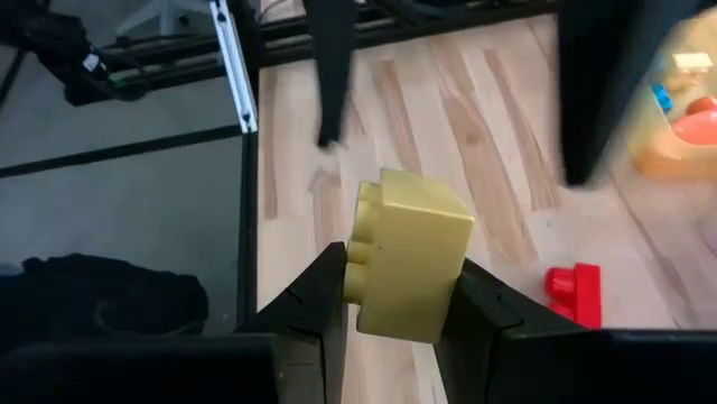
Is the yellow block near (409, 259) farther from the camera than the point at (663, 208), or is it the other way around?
I'd go with the point at (663, 208).
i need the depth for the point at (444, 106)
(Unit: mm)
I'd estimate 441 mm.
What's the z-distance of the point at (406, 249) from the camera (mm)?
Looks like 80 mm.
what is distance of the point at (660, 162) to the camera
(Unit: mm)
Looks like 343 mm.
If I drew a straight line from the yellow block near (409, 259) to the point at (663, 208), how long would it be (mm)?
Around 390 mm, point to point.
